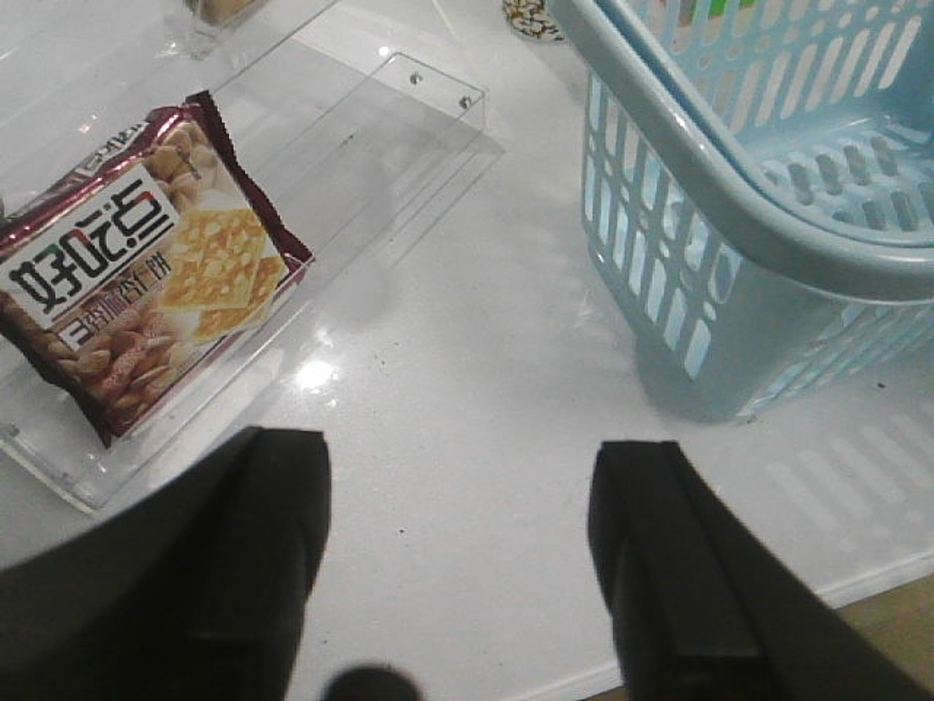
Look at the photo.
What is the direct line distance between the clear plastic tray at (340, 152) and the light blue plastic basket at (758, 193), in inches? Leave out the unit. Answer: 13.4
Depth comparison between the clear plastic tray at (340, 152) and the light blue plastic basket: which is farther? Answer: clear plastic tray
